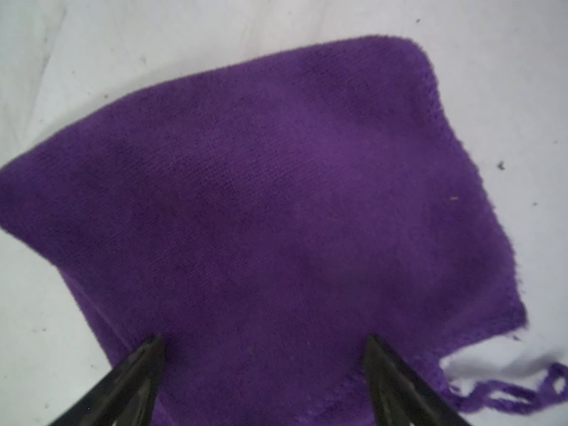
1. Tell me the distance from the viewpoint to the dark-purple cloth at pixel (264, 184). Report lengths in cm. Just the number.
8.8
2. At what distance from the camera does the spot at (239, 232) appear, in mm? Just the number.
92
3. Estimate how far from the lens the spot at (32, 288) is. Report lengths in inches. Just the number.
3.9
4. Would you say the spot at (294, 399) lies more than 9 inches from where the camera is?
Nope
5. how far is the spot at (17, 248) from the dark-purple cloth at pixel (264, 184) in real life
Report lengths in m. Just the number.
0.114
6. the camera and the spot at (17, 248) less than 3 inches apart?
Nope
